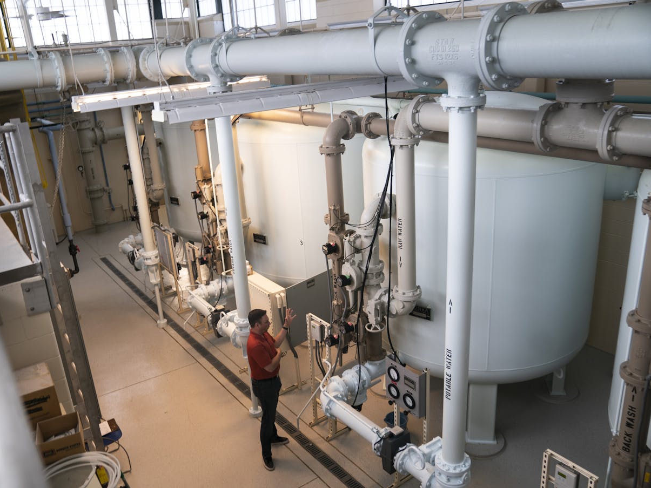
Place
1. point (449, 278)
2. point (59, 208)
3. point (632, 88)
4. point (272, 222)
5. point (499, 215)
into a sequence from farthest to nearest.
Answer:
1. point (59, 208)
2. point (272, 222)
3. point (632, 88)
4. point (499, 215)
5. point (449, 278)

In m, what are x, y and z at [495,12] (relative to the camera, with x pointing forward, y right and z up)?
(2.96, 0.87, 1.19)

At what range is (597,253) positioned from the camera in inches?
253

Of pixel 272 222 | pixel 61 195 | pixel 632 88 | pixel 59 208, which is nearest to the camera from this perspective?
pixel 632 88

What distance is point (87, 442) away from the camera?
427 centimetres

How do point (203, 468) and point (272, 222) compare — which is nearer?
point (203, 468)

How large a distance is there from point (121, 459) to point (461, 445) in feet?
12.3

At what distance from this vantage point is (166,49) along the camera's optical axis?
21.4 feet

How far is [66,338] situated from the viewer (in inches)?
175

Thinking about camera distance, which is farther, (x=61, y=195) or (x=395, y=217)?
(x=61, y=195)

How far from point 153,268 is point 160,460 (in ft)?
12.3

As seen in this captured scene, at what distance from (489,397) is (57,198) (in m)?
11.2

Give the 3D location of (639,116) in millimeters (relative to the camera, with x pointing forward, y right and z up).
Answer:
(3675, 1997, 809)

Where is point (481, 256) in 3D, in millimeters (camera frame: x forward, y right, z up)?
(5167, 1402, -114)

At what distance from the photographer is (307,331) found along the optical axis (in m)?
6.54

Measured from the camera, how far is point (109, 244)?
42.8 ft

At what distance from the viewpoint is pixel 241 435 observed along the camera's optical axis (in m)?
6.35

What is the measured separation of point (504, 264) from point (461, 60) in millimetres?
2499

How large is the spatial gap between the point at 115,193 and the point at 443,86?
9646mm

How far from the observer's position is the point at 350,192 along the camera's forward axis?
25.1 feet

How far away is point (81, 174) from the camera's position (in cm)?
1372

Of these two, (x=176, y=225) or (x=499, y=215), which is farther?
(x=176, y=225)

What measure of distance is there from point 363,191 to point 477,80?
4354 millimetres
